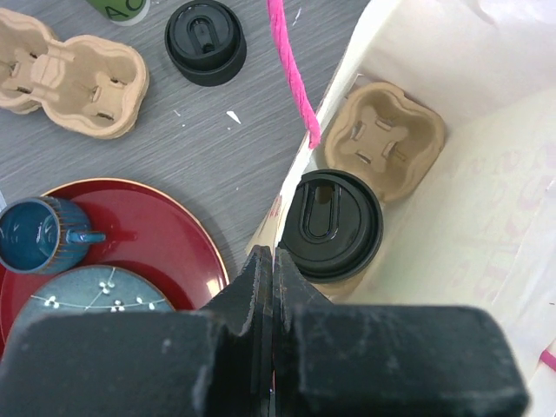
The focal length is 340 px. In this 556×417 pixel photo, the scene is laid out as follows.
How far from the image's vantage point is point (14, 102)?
0.364m

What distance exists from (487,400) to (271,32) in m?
0.447

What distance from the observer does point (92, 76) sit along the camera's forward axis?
1.289 feet

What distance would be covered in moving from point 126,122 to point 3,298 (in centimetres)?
26.7

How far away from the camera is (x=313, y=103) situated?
403 millimetres

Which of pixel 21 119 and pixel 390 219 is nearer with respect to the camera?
pixel 390 219

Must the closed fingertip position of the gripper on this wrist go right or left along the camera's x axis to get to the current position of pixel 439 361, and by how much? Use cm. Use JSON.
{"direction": "right", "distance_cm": 1.8}

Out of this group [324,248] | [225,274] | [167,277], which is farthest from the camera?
[167,277]

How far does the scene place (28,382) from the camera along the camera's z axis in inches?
1.17

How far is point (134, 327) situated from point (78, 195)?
0.437 m

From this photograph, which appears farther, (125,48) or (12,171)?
(12,171)

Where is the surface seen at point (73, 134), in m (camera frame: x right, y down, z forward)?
(-0.255, -0.095, 0.419)

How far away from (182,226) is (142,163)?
0.306 feet

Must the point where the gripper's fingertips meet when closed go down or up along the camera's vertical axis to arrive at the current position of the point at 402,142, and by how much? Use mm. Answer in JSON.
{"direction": "up", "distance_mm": 91}

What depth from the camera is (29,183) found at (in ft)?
1.374

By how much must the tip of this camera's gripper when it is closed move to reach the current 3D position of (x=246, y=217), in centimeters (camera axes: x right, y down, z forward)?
(-3.5, -1.0, 25.2)

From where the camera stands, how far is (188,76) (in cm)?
39.7

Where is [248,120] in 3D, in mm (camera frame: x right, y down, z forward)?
(-37, -108, 407)

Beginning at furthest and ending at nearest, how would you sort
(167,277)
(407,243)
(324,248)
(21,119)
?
(21,119), (167,277), (407,243), (324,248)

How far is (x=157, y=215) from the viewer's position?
0.402 meters

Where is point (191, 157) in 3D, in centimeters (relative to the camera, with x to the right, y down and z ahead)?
(-10.5, -6.3, 40.9)

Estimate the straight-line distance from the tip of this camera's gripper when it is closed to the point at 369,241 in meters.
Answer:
0.131

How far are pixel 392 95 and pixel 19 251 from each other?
1.400 feet

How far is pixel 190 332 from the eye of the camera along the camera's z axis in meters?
0.033

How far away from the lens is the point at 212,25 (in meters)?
0.371

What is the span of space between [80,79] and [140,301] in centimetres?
26.0

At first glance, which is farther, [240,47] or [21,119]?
[21,119]
